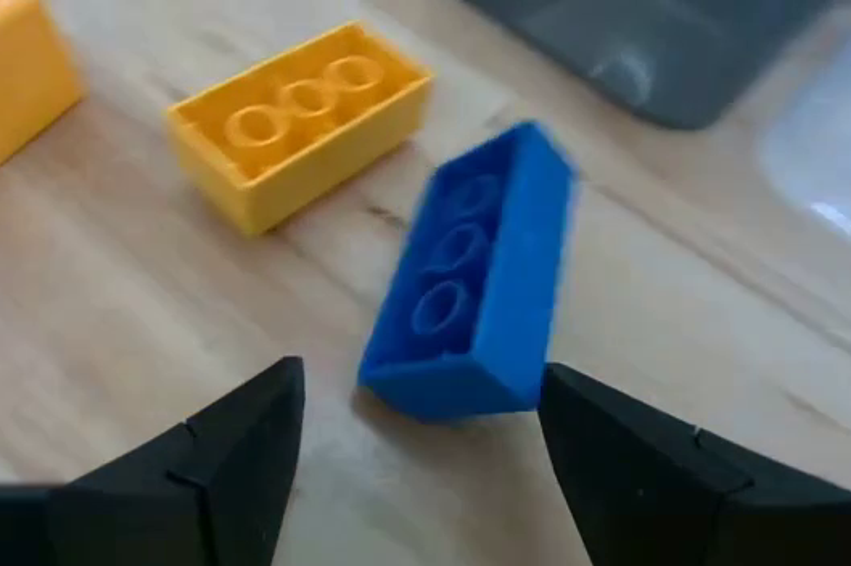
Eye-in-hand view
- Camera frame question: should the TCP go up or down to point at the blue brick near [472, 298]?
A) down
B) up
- B
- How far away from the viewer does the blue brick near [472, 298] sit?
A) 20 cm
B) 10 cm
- B
